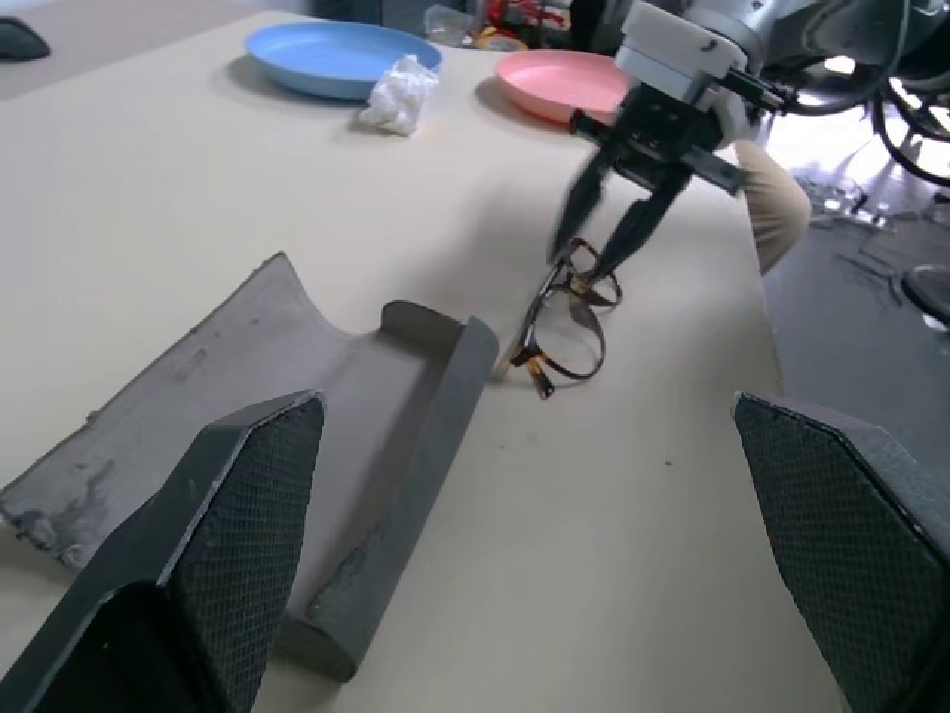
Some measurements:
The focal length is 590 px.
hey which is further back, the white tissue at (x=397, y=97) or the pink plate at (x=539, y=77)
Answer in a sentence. Of the pair the white tissue at (x=397, y=97) and the pink plate at (x=539, y=77), the one farther out is the pink plate.
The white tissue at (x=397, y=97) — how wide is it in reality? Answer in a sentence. The white tissue at (x=397, y=97) is roughly 4.0 centimetres across.
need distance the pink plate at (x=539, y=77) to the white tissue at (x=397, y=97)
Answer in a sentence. The actual distance between the pink plate at (x=539, y=77) and the white tissue at (x=397, y=97) is close to 23.6 centimetres.
